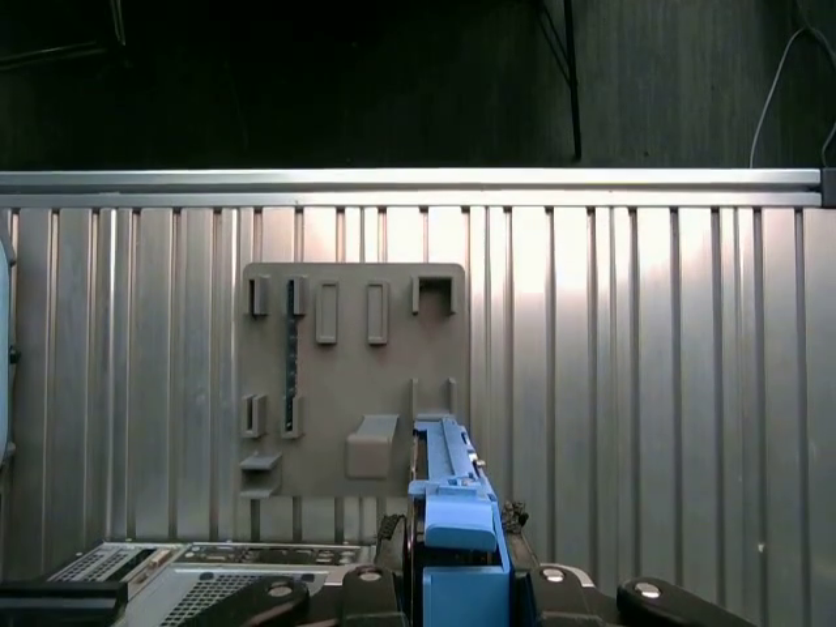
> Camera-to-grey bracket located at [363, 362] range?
The camera is 0.476 meters from the grey bracket located at [363, 362].
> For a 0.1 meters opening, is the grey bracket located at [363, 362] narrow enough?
No
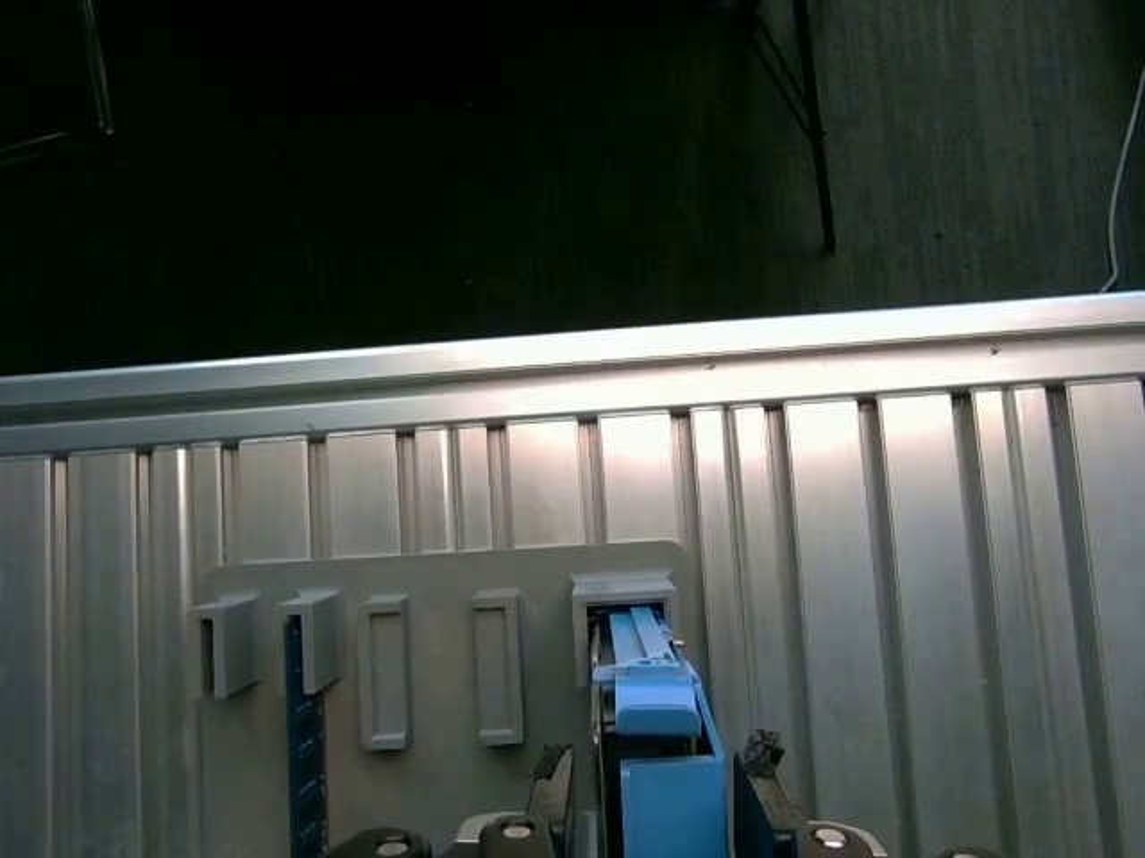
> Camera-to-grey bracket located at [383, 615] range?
The camera is 0.284 meters from the grey bracket located at [383, 615].
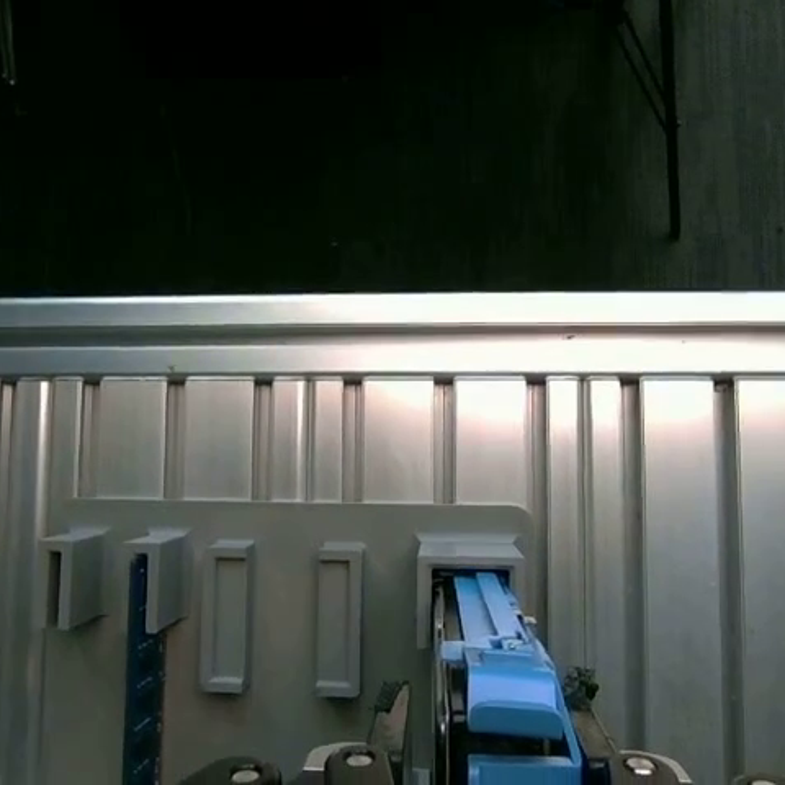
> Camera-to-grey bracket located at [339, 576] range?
The camera is 0.261 meters from the grey bracket located at [339, 576].
